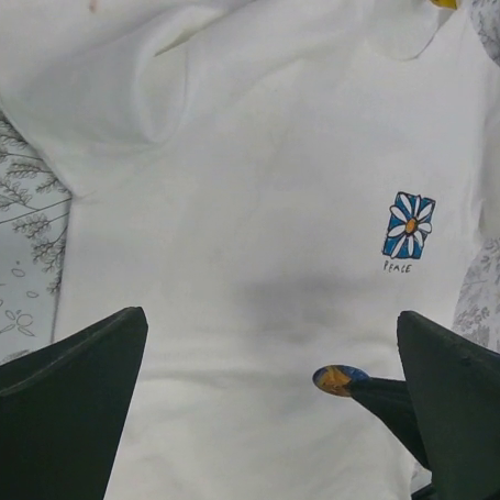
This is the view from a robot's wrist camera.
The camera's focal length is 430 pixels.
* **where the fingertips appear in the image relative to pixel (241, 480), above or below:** above
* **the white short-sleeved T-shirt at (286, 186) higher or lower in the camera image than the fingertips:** higher
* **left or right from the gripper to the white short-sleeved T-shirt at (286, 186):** right
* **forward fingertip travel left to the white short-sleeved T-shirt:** 19.2 centimetres
